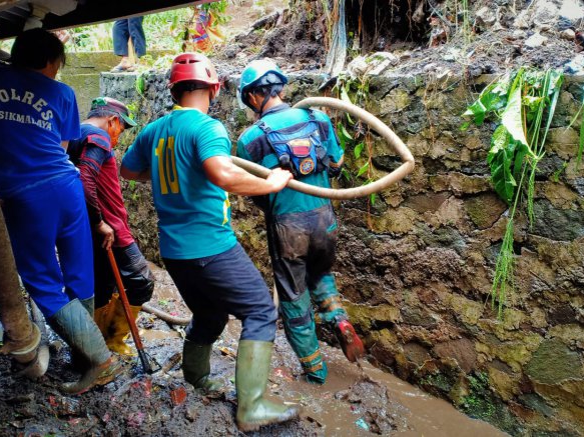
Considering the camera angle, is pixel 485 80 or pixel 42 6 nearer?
pixel 42 6

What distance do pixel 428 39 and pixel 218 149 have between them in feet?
8.57

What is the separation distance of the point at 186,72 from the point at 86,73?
6.04 metres

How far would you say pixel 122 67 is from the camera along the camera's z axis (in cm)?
676

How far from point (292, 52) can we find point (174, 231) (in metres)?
3.13

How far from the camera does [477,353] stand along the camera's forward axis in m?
3.29

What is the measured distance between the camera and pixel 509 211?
10.0 ft

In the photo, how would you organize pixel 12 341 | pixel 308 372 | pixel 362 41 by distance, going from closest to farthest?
pixel 12 341 → pixel 308 372 → pixel 362 41

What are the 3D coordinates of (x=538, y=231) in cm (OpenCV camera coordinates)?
(144, 8, 297)

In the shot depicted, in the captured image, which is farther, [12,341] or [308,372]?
[308,372]

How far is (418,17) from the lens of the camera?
4.42 meters

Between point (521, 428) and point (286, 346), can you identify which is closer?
point (521, 428)

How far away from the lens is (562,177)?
2853 mm

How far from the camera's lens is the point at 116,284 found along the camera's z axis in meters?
3.49

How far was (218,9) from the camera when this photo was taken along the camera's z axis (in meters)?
6.48

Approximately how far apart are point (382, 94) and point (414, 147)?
0.45m

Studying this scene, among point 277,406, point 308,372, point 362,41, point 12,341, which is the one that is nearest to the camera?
point 12,341

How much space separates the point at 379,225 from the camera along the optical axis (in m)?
3.72

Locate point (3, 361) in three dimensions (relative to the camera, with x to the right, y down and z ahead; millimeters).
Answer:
(-1857, 923, 3363)

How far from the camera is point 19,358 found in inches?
97.3

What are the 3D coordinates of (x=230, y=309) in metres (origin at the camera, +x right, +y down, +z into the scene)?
(-0.33, 0.50, 2.81)

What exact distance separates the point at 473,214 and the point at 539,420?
1304 mm

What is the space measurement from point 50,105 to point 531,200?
2.72 metres
